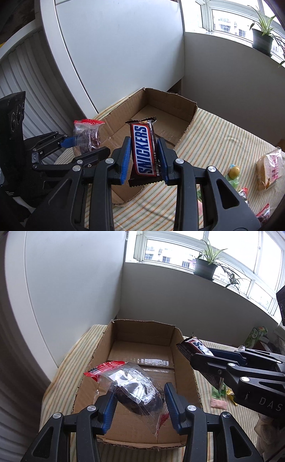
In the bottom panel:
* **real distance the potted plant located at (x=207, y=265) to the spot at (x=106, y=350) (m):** 0.729
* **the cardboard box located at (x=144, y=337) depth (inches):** 12.4
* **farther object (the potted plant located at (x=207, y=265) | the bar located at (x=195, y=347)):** potted plant
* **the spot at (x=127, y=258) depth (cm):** 58.7
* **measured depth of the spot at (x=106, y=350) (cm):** 25.4
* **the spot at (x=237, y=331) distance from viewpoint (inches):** 30.3
